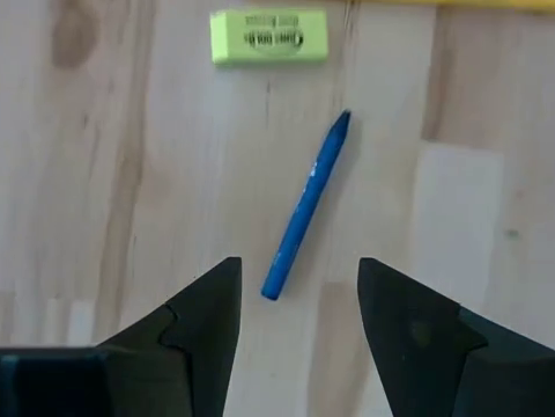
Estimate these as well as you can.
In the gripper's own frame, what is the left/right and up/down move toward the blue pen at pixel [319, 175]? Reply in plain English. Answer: 0.4 in to the right and 0.6 in up.
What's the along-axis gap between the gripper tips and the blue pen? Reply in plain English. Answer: 2.4 in forward.
